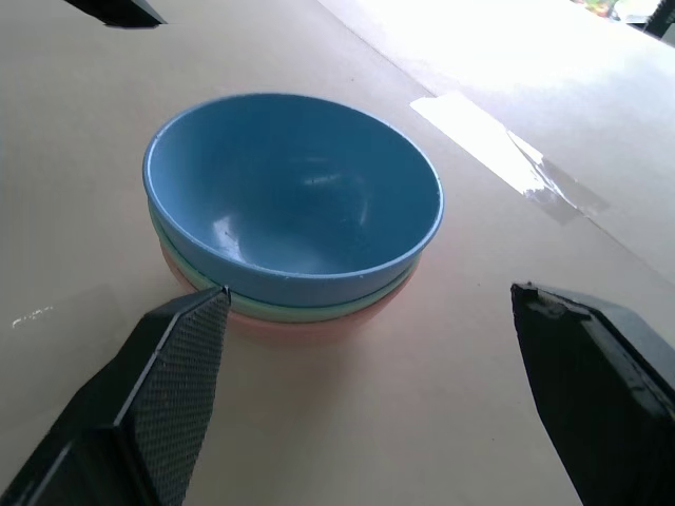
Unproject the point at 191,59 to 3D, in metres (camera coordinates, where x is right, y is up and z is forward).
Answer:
(-0.125, 0.173, 0.370)

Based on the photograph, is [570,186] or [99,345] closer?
[99,345]

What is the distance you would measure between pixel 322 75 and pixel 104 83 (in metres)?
0.18

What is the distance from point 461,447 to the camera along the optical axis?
199 mm

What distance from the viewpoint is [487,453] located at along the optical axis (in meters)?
0.20

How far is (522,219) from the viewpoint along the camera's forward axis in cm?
30.1

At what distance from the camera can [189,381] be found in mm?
76

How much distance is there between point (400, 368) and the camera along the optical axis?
0.721ft

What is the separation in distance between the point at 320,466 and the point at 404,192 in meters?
0.14

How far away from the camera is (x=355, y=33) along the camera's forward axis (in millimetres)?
448

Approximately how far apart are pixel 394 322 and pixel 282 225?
0.09 m

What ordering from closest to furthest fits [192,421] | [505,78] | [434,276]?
[192,421]
[434,276]
[505,78]

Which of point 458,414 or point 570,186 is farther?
point 570,186

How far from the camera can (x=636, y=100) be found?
45.6 cm

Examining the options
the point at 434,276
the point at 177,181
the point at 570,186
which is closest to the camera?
the point at 177,181

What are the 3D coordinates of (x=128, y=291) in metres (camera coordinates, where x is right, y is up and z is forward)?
(-0.109, -0.020, 0.223)

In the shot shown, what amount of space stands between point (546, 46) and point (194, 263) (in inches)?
21.39

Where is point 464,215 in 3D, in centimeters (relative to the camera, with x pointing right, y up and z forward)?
(9.3, 2.7, 29.5)

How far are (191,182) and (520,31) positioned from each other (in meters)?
0.52

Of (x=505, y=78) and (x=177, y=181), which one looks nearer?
(x=177, y=181)

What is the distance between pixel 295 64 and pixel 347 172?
0.678 ft

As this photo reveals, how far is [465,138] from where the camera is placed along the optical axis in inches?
13.96

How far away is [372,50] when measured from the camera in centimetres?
43.1
